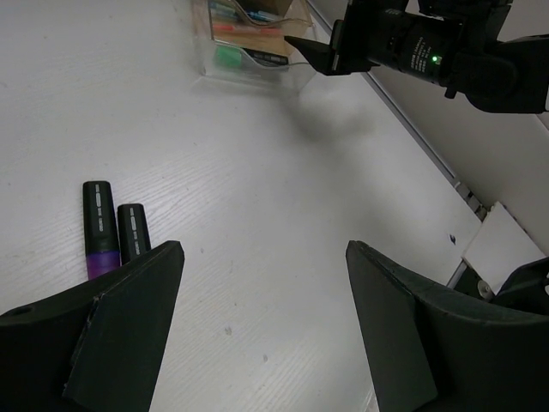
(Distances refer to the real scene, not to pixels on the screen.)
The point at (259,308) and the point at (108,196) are 18.4 centimeters apart.
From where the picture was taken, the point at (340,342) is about 37.1 centimeters away.
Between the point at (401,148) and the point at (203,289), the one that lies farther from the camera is the point at (401,148).
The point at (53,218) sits 29.8 centimeters from the camera.
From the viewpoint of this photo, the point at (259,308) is 34.7 centimeters away.
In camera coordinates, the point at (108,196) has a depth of 31.6 centimeters.
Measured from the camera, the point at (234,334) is 32.6 centimeters away.
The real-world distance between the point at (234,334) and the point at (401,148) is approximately 41.7 centimeters.
